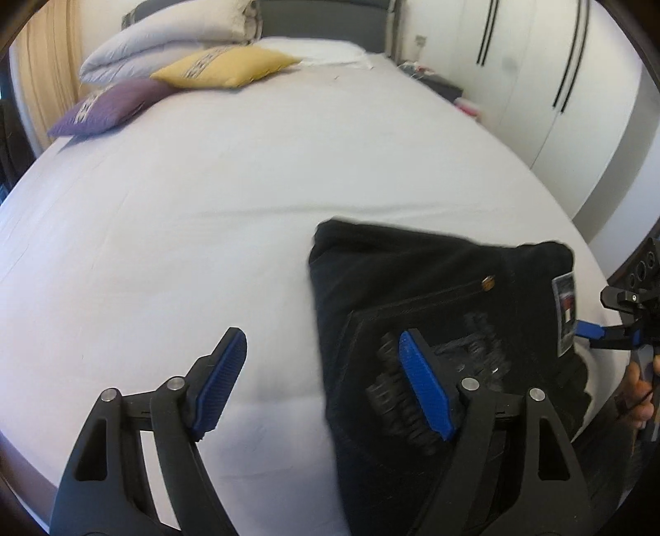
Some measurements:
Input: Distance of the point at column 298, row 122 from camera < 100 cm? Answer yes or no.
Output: Yes.
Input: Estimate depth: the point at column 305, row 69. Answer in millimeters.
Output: It's about 778 mm away.
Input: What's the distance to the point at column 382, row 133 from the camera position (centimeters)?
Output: The camera is 45.5 cm from the point at column 382, row 133.
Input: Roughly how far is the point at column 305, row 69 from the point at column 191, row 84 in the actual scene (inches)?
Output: About 18.5 in apart.
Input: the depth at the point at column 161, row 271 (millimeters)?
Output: Somewhere near 236 mm.
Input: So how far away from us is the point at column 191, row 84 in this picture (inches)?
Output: I'd estimate 21.0 in.
